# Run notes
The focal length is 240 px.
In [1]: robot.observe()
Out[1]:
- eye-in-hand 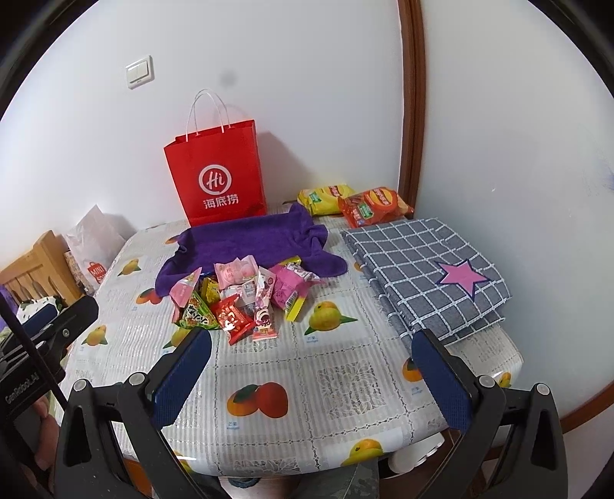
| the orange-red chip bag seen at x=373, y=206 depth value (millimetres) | 585 |
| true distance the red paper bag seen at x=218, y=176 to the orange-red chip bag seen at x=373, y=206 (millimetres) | 400 |
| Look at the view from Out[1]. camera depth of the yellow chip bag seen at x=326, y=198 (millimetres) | 640 |
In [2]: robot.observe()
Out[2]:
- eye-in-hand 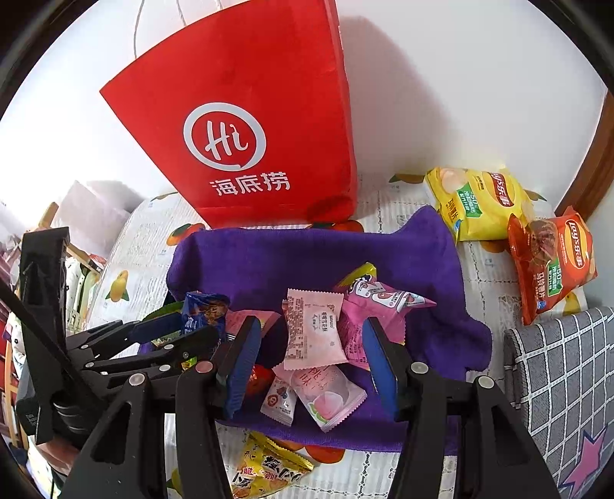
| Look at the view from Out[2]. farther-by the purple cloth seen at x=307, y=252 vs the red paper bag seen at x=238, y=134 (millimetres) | 86 |
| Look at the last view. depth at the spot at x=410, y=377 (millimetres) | 68 |
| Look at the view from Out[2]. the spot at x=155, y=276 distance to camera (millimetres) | 318 |
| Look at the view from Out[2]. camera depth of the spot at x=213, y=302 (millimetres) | 204 |
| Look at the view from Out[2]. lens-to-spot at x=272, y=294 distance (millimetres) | 264 |
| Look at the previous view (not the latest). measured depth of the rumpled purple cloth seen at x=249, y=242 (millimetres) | 559 |
